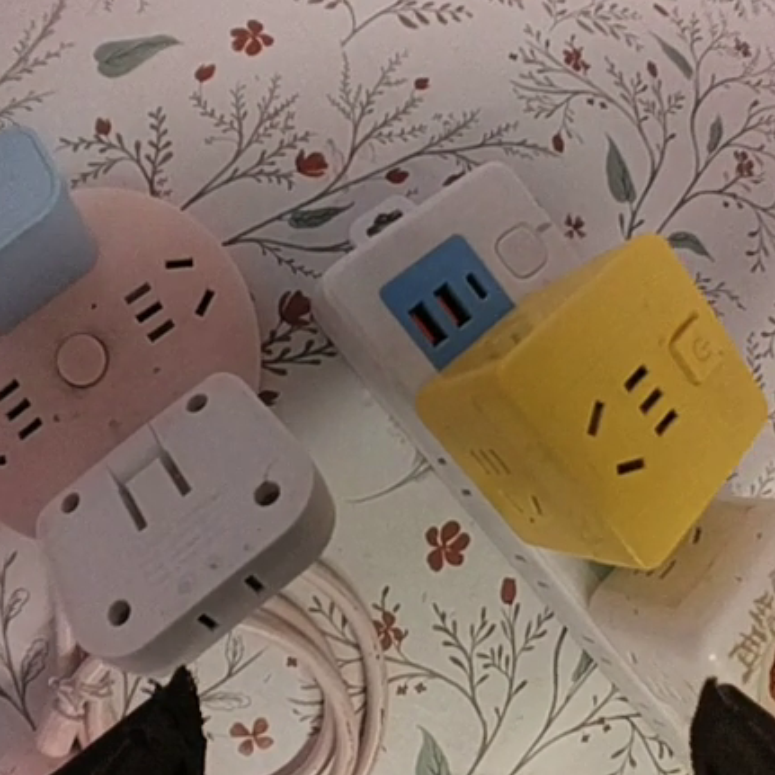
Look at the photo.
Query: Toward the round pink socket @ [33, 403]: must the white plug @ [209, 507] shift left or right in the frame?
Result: left
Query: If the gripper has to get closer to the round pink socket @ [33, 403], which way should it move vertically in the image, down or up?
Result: up
